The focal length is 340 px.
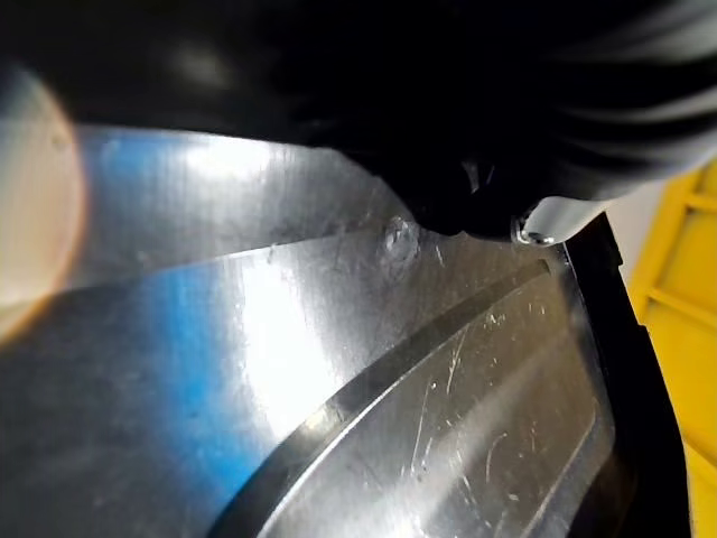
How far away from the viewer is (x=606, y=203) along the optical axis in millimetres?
76

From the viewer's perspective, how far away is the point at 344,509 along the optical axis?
8.4 cm

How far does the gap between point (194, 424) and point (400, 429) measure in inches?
1.85

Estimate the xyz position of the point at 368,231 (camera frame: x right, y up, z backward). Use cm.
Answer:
(0.0, 1.2, -8.5)

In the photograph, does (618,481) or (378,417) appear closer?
(378,417)

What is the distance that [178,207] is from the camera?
5.6 centimetres

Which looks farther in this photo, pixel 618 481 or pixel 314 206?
pixel 618 481

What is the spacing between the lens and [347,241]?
80 mm

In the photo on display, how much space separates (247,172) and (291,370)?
0.04 meters

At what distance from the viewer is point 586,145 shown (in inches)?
2.52

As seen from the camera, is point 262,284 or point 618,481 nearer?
point 262,284

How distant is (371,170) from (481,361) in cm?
7.0

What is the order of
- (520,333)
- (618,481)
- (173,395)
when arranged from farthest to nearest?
(618,481), (520,333), (173,395)

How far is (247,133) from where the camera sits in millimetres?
66

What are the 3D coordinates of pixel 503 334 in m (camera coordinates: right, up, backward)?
(0.049, -0.021, -0.122)

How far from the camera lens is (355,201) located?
0.272 ft

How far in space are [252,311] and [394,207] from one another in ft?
0.16

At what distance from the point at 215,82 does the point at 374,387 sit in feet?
0.23

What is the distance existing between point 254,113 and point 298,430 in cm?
6.1

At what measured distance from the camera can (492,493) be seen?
0.365 feet

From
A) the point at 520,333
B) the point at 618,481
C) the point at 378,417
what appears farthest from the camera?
the point at 618,481

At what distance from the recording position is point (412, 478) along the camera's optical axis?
0.08m

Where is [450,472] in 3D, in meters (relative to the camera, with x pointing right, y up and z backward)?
(0.023, -0.054, -0.093)
